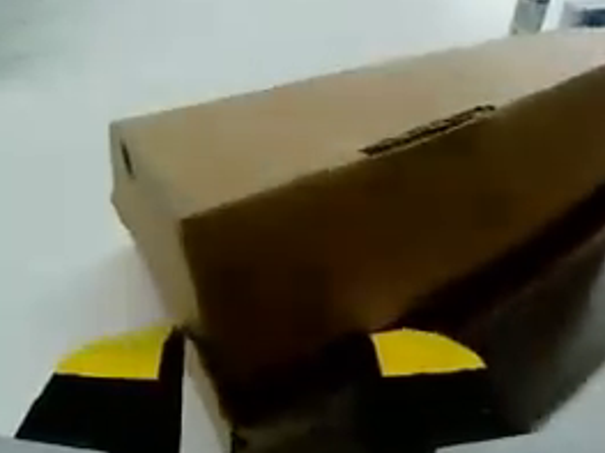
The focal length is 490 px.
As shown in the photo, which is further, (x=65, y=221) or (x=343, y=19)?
(x=343, y=19)

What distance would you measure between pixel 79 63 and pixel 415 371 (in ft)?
1.37

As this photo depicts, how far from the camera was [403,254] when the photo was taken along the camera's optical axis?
106 millimetres

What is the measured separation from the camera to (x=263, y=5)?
49.9 cm

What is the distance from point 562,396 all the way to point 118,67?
1.397 feet

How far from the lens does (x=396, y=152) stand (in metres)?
0.10

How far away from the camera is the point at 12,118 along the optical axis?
0.34m

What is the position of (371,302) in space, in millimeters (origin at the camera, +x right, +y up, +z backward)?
(15, -17, -107)

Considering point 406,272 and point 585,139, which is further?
point 585,139

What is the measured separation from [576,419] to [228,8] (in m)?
0.50

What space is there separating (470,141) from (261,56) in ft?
1.19

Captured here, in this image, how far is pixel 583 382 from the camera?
0.25m

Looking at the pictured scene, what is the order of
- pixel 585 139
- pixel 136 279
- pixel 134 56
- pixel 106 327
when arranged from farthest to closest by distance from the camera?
pixel 134 56, pixel 136 279, pixel 106 327, pixel 585 139

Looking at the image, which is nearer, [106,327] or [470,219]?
[470,219]

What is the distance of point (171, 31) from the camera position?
44.6 centimetres

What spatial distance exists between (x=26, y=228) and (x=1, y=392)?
11.2cm

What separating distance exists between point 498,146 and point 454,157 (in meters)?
0.02

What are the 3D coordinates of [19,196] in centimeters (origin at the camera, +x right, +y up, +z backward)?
(-19.1, 1.2, -29.2)

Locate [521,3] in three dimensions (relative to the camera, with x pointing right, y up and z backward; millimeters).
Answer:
(225, 211, -416)

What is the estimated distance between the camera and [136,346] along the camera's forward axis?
0.339ft

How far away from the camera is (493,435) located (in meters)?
0.07

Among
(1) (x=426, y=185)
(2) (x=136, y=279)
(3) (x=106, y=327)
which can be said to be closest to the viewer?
(1) (x=426, y=185)

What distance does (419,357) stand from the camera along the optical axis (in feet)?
0.32
